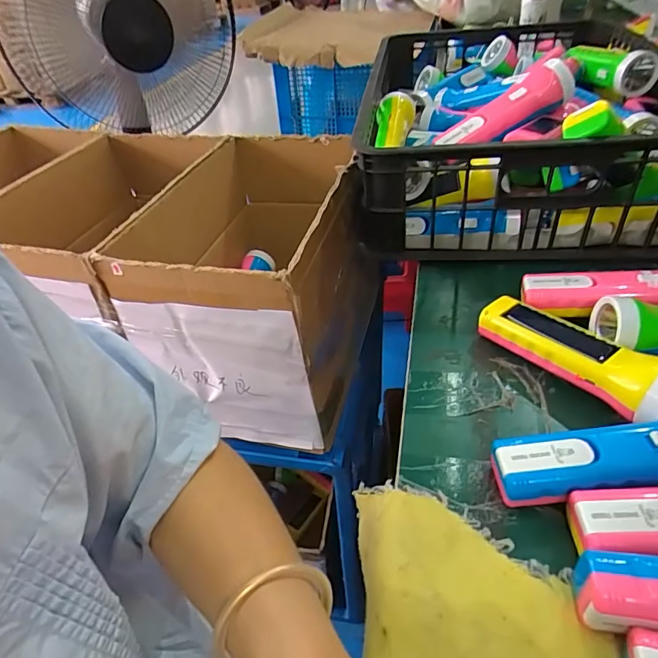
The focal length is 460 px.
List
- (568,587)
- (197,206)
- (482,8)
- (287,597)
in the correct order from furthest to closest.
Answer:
(482,8) > (197,206) > (568,587) > (287,597)

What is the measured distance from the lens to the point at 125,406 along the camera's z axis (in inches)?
9.72

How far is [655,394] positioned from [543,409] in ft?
0.252

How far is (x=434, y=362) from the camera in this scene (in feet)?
1.392

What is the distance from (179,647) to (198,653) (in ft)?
0.047

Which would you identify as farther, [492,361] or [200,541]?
[492,361]

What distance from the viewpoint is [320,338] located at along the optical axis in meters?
0.492

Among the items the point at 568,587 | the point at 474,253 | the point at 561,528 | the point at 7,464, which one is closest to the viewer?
the point at 7,464

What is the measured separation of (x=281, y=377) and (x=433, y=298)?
0.601 ft

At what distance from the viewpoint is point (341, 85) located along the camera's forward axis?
1398 millimetres

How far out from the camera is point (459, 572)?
28.5 cm

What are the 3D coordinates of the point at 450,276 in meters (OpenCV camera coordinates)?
(0.136, -0.059, 0.519)

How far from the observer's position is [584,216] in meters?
0.487

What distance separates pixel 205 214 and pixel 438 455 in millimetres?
497

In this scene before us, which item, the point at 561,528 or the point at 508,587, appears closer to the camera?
the point at 508,587

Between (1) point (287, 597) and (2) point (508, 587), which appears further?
(2) point (508, 587)

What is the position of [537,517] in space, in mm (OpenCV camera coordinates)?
(139, 126, 309)

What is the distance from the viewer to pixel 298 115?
1552 millimetres

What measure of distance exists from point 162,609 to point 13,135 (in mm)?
832

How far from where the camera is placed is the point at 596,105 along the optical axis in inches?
16.54

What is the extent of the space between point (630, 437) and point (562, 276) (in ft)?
0.613

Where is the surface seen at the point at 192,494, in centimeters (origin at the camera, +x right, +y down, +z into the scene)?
(-8.0, 9.7, 27.3)

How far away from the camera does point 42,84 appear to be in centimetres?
84.3
